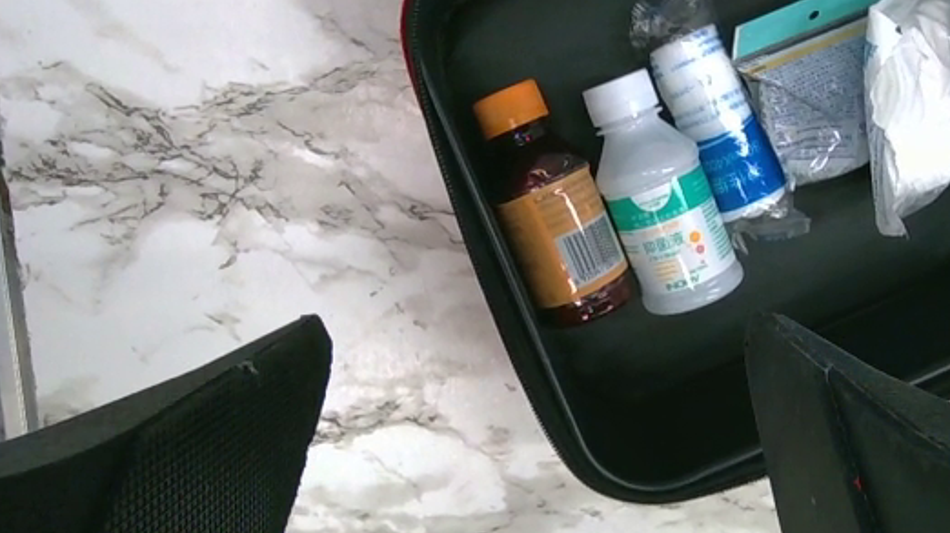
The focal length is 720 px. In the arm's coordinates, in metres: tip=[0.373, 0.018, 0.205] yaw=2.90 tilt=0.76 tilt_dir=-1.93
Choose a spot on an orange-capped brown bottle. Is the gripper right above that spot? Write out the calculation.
Orange-capped brown bottle: at (552, 210)
Going straight down, the gripper lands at: (516, 256)
Offset right in the image ≈ 0.016 m
Offset up in the image ≈ 0.015 m
Image right, in the arm's axes = (cos(yaw), sin(yaw)) = (cos(2.90), sin(2.90)) = (-0.971, 0.239)
Image up, in the arm's axes = (-sin(yaw), cos(yaw)) = (-0.239, -0.971)
Move = offset right × image right + offset up × image up = 0.016 × (-0.971, 0.239) + 0.015 × (-0.239, -0.971) = (-0.019, -0.011) m
Goal = tip + move = (0.373, 0.018) + (-0.019, -0.011) = (0.354, 0.007) m
Distance to move = √((-0.019)² + (-0.011)²) = 0.022 m
Lined up (within 0.02 m)? 0.022 ≥ 0.02, so no
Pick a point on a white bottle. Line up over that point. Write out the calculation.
White bottle: at (652, 182)
Going straight down, the gripper lands at: (516, 256)
Offset right in the image ≈ 0.057 m
Offset up in the image ≈ 0.025 m
Image right, in the arm's axes = (cos(yaw), sin(yaw)) = (cos(2.90), sin(2.90)) = (-0.971, 0.239)
Image up, in the arm's axes = (-sin(yaw), cos(yaw)) = (-0.239, -0.971)
Move = offset right × image right + offset up × image up = 0.057 × (-0.971, 0.239) + 0.025 × (-0.239, -0.971) = (-0.061, -0.011) m
Goal = tip + move = (0.373, 0.018) + (-0.061, -0.011) = (0.312, 0.007) m
Distance to move = √((-0.061)² + (-0.011)²) = 0.062 m
Lined up to begin with (within 0.02 m)? 0.062 ≥ 0.02, so no
